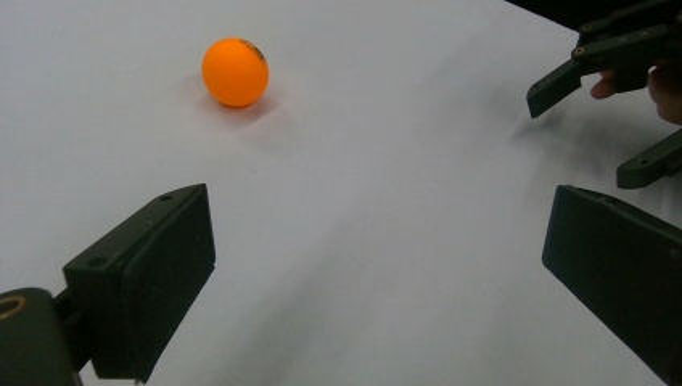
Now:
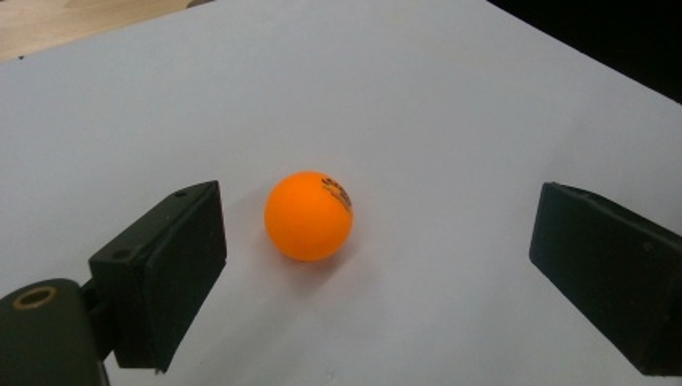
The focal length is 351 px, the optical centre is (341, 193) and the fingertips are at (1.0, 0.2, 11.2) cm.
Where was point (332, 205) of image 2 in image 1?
[251, 60]
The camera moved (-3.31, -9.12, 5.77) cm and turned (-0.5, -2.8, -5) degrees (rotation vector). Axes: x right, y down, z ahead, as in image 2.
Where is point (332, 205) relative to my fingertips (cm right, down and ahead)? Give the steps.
In image 1: (251, 60)
Lens distortion: small
Corrected for the turn = (251, 60) rotated by (0.5, 2.8, 5) degrees = (281, 51)
Disparity in y = 51 - 205 = -154 px
Pixels from centre = 51 - 193 = -142 px
Depth = (focal length * move down - pixels from centre * move ahead) / disparity = (351 * (-9.12) - (-142) * 5.77) / (-154) = (-3201.12 - (-819.34)) / (-154) = -2381.78 / (-154) = 15.5 cm
Right of the camera = (x - centre x) * depth / focal length = (332 - 341) * 15.5 / 351 = -0.4 cm
Down from the camera = (y - centre y) * depth / focal length = (205 - 193) * 15.5 / 351 = 0.5 cm
Offset = (right, down, depth) - fingertips = (-0.4, 0.5, 15.5) - (1.0, 0.2, 11.2) = (-1.4, 0.3, 4.3) cm
Would the fingertips close on that exact spot? no
